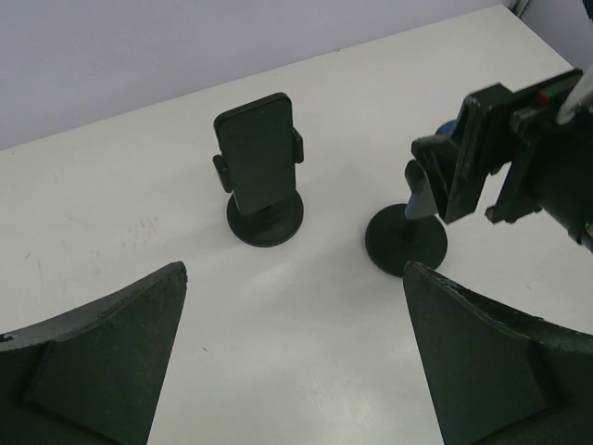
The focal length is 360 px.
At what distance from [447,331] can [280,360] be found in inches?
14.62

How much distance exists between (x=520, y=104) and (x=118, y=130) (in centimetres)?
60.1

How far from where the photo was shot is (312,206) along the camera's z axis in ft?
1.790

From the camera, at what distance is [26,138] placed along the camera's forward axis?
1.942 feet

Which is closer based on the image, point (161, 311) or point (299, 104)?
point (161, 311)

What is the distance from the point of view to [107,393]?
9.0cm

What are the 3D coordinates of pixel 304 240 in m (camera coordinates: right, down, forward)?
(0.008, 0.018, 0.520)

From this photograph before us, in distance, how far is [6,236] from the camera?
51.3 cm

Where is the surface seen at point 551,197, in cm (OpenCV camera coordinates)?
(13.8, -1.6, 19.6)

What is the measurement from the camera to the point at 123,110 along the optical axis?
2.049ft

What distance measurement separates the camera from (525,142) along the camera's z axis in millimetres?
182

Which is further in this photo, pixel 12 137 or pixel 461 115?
pixel 12 137

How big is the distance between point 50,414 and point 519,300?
0.546 metres

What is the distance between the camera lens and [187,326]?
463mm

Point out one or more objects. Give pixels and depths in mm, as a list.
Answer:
- black phone [258,149]: 341 mm

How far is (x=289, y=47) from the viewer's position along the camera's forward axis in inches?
25.84

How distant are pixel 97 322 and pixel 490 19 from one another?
0.928 m

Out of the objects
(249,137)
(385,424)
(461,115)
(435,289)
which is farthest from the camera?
(385,424)
